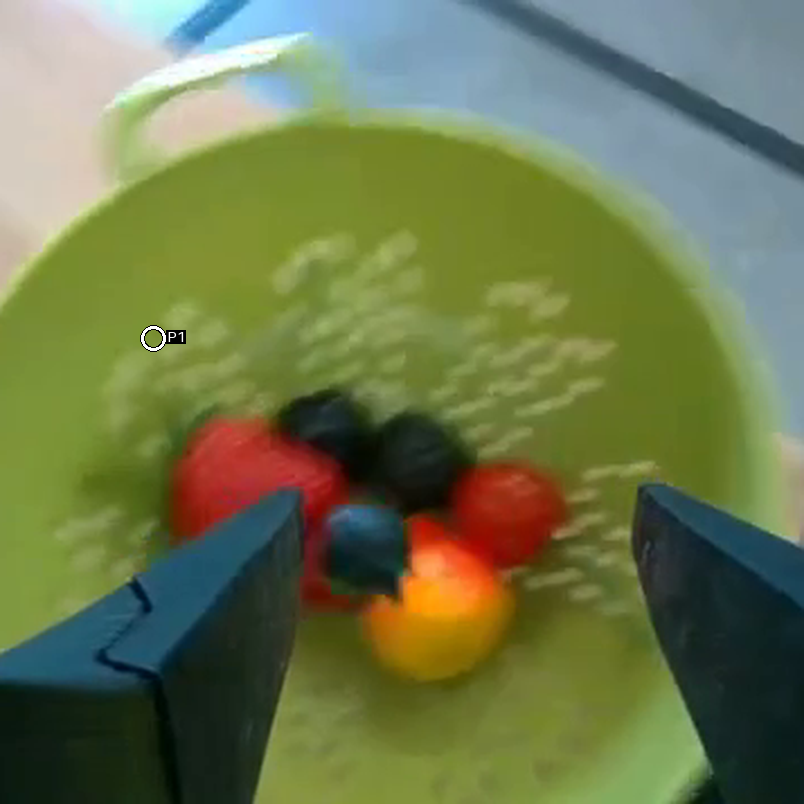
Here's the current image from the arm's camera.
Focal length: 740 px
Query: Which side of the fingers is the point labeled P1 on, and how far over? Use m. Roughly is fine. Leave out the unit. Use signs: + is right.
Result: -0.07
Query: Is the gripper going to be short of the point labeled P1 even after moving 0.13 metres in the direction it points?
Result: no
